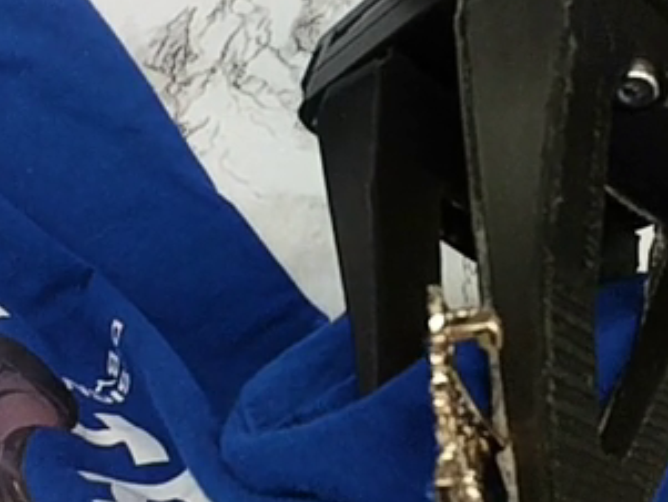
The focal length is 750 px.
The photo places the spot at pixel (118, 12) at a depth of 0.293 metres.
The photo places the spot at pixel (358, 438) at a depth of 0.091 metres.
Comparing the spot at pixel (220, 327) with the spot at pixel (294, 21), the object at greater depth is the spot at pixel (294, 21).
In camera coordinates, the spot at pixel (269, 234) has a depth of 0.244 metres.
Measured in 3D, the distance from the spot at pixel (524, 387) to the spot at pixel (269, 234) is 0.164 metres.
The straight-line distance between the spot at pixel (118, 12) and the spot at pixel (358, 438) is 0.253 metres.
